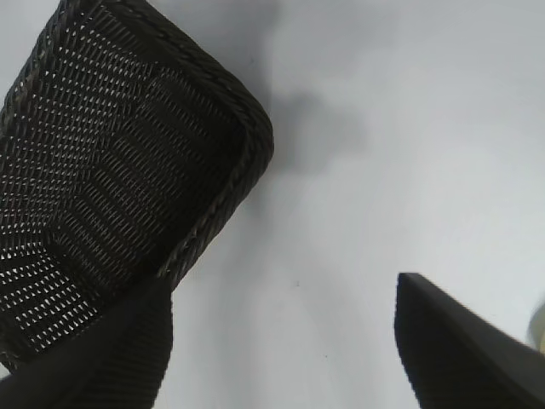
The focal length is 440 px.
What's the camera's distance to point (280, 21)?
about 340 mm
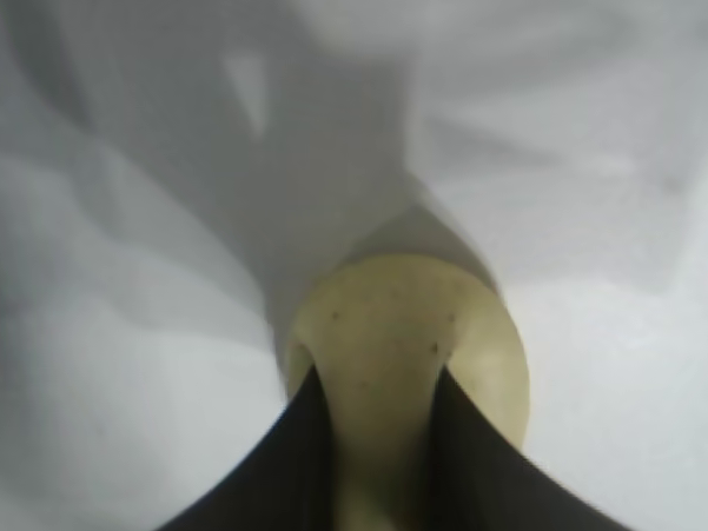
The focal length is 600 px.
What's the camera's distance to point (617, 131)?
about 110 mm
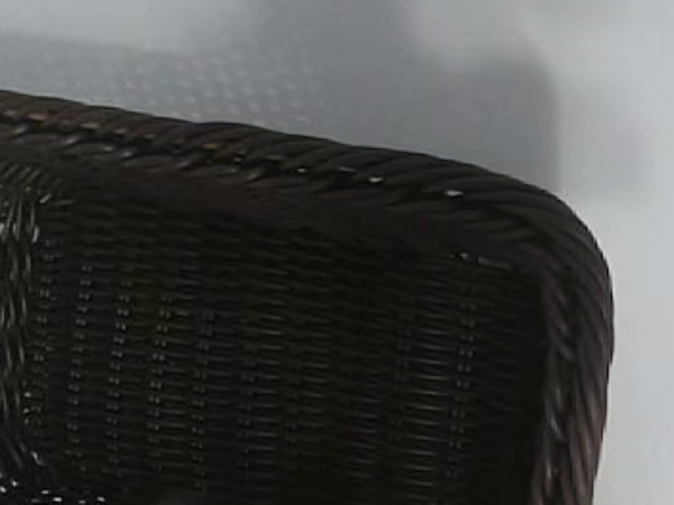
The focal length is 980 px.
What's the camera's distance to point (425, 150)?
about 342 mm
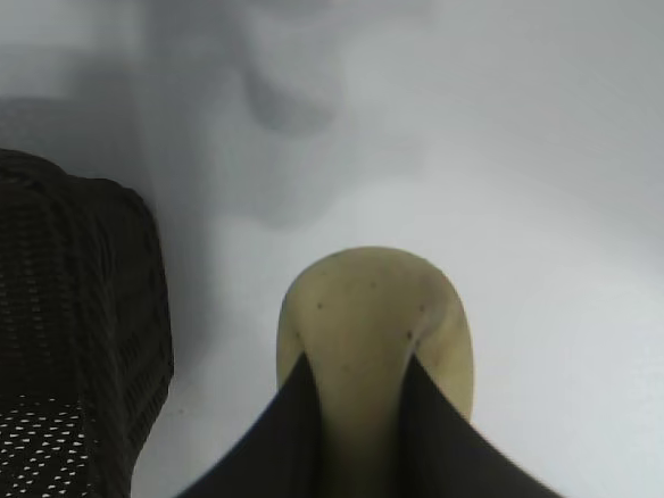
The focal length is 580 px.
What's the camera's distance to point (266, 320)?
about 324 mm
